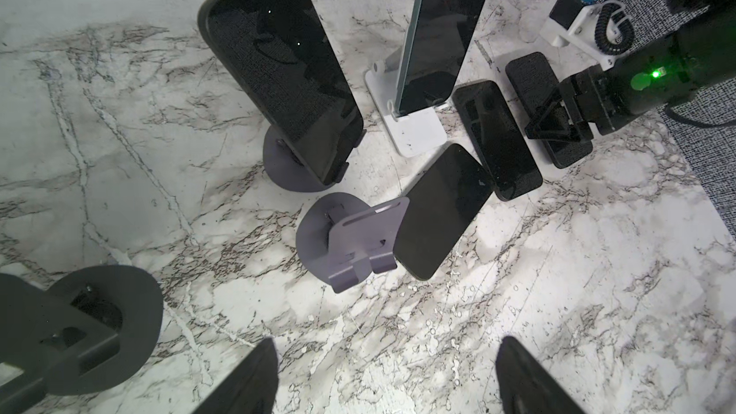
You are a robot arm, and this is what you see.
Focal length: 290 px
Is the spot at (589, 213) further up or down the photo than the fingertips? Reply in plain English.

In the photo, the spot at (589, 213) appears further up.

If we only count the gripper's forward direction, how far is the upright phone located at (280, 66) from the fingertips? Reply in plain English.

The upright phone located at (280, 66) is 13.4 centimetres ahead.

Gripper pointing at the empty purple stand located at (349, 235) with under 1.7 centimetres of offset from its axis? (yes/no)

No.

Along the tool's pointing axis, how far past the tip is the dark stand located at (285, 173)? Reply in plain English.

Roughly 20.8 centimetres ahead of the tips.

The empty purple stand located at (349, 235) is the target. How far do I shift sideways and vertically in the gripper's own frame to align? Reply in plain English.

In the gripper frame, pointing the fingers straight at the empty purple stand located at (349, 235) calls for a shift of 2.2 centimetres left and 2.9 centimetres down.

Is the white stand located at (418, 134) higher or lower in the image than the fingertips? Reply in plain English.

The white stand located at (418, 134) is higher in the image.

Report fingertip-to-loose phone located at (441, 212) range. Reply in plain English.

Roughly 23.5 centimetres.

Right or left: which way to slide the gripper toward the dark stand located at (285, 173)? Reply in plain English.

Should be left.

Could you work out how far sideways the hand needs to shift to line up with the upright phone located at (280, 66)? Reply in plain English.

Estimate: 6.3 centimetres left.

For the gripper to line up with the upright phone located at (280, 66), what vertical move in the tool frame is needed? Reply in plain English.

About 6.8 centimetres up.

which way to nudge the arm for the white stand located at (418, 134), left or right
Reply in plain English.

right

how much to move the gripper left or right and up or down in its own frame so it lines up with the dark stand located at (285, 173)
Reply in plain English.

Aligning the claw with the dark stand located at (285, 173) in the tool frame takes 9.6 centimetres left and 3.3 centimetres down.

